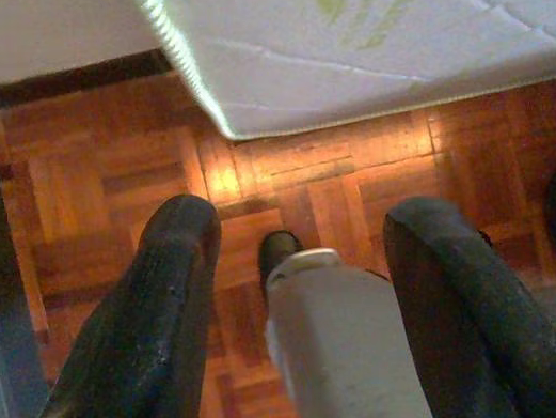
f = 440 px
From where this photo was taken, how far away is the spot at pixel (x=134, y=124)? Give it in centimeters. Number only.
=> 62.4
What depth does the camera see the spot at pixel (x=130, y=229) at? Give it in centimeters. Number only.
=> 62.8
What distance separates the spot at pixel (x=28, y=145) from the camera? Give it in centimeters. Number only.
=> 61.8
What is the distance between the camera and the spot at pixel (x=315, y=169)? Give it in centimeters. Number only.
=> 63.8
